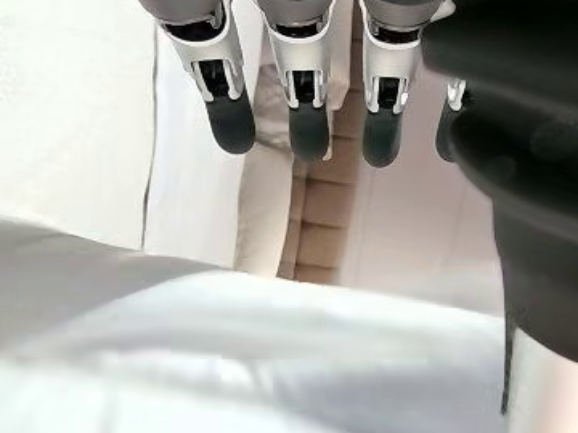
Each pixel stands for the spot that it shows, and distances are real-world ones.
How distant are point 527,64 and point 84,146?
742mm

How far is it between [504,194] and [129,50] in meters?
0.819

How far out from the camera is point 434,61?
6.4 centimetres

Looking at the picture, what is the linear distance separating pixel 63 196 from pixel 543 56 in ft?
2.379

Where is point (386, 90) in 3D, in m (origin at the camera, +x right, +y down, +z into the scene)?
(0.032, -0.042, 0.169)

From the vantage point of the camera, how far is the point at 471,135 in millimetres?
63

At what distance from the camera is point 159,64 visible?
0.892 m

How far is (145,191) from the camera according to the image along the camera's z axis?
0.924 metres

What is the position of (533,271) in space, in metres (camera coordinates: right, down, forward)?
(0.032, 0.007, 0.062)

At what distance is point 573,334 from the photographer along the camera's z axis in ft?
0.199

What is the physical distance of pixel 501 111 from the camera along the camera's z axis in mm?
59

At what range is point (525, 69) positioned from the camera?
0.169ft

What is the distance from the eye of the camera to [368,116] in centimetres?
18.1

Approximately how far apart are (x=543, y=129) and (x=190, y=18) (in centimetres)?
9.9

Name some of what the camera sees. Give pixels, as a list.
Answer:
- white garment (134, 425)
